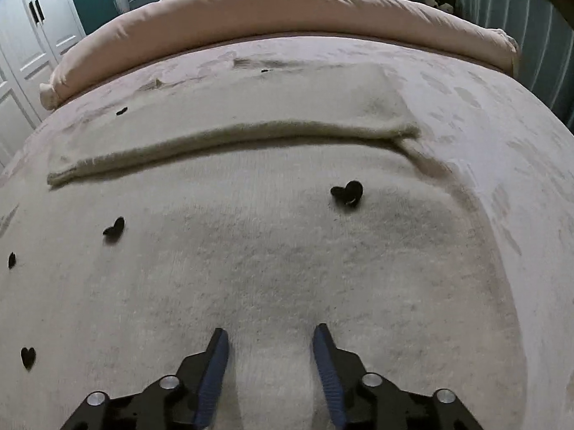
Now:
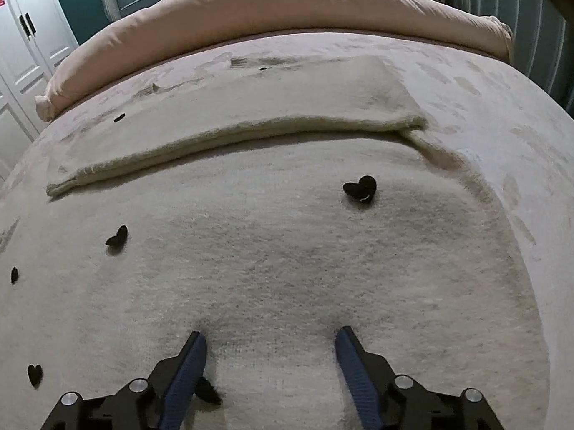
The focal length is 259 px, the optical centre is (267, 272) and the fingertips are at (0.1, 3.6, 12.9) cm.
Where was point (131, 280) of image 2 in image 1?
[127, 270]
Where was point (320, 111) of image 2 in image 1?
[316, 117]
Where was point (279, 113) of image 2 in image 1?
[277, 116]
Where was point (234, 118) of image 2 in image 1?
[234, 119]
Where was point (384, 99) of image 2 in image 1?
[380, 107]
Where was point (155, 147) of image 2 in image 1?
[155, 143]
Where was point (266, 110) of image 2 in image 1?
[265, 113]
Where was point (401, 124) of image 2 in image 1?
[393, 132]
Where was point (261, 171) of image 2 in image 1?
[255, 172]
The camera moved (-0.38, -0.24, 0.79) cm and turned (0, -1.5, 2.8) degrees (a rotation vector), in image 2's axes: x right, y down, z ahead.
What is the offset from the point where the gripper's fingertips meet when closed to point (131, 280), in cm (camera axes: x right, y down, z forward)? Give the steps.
Match in image 1: (127, 270)
Lens distortion: too large to triangulate
Depth ≈ 15.1 cm
Right of the camera ≈ -8.8 cm
Down from the camera ≈ 0.5 cm
Offset = (right, down, depth) − fingertips = (-8.8, 0.5, 15.1) − (0.1, 3.6, 12.9) = (-8.9, -3.1, 2.2) cm
Would closing now pinch that exact spot? no
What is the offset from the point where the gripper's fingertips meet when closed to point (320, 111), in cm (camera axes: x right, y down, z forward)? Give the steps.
Match in image 1: (316, 117)
Lens distortion: too large to triangulate
Depth ≈ 19.2 cm
Right of the camera ≈ 4.6 cm
Down from the camera ≈ -14.1 cm
Offset = (right, down, depth) − fingertips = (4.6, -14.1, 19.2) − (0.1, 3.6, 12.9) = (4.5, -17.7, 6.3) cm
Would closing now pinch that exact spot? no
